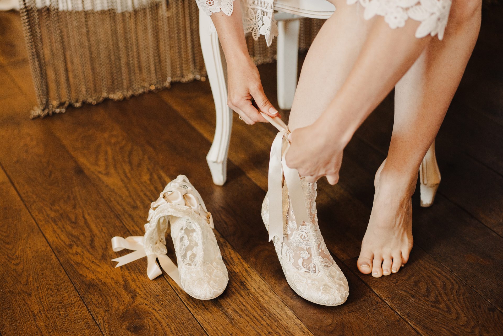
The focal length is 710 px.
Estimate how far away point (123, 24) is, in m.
1.772
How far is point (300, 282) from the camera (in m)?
1.132
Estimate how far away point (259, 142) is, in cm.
157.2
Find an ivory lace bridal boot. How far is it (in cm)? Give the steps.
Location: (299, 230)
Edges: (263, 114), (323, 304)
Size in pixels = √((323 − 263)² + (304 − 114)²) = 199 px
Physical size ≈ 31.9 cm
Distance = focal length × physical size / size in pixels = 710 × 31.9 / 199 = 113.8 cm
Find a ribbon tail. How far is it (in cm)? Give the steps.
Location: (275, 188)
Edges: (270, 240), (279, 131)
Size in pixels = √((279 − 270)² + (240 − 131)²) = 109 px
Physical size ≈ 17.4 cm
Distance = focal length × physical size / size in pixels = 710 × 17.4 / 109 = 113.3 cm
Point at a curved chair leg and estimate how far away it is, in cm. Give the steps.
Location: (219, 100)
Edges: (207, 15), (223, 183)
Size in pixels = √((223 − 207)² + (183 − 15)²) = 169 px
Physical size ≈ 31.4 cm
Distance = focal length × physical size / size in pixels = 710 × 31.4 / 169 = 131.9 cm
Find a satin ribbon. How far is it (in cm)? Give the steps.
Location: (277, 182)
Edges: (277, 117), (282, 239)
Size in pixels = √((282 − 277)² + (239 − 117)²) = 122 px
Physical size ≈ 19.1 cm
Distance = focal length × physical size / size in pixels = 710 × 19.1 / 122 = 111.2 cm
